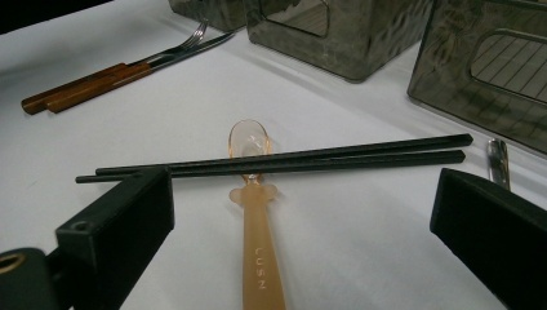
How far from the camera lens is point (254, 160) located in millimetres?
174

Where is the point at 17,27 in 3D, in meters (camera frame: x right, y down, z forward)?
(-0.403, -0.202, 0.440)

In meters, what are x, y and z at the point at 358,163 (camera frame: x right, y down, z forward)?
(0.052, 0.005, 0.170)

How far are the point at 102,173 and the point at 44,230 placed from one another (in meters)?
0.05

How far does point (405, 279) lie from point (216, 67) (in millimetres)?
242

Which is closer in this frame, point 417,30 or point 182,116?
point 182,116

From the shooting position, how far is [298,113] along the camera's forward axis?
0.715 feet

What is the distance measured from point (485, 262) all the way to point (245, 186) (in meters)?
0.12

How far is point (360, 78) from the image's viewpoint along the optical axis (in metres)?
0.23

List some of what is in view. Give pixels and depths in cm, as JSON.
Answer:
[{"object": "amber plastic spoon", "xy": [254, 194], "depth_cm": 16.0}]

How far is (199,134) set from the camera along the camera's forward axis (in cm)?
21.4

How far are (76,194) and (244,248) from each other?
130 millimetres

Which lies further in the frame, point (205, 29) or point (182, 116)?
point (205, 29)

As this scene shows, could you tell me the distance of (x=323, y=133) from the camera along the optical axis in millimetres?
199

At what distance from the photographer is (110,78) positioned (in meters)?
0.27

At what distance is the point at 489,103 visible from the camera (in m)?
0.17

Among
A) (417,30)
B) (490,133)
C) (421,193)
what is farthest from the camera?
(417,30)

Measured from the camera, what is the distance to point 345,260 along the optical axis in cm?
13.7
